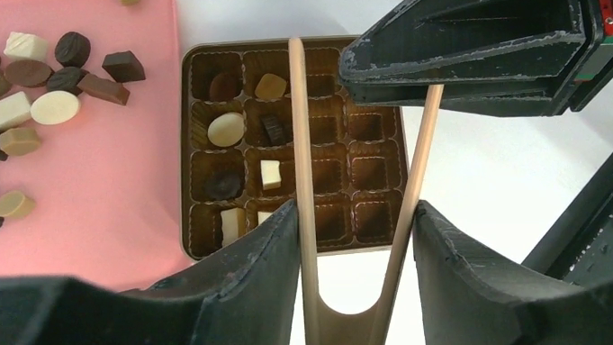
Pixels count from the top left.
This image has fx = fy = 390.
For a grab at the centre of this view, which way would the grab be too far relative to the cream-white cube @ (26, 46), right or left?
Right
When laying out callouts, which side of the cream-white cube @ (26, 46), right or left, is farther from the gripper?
Left
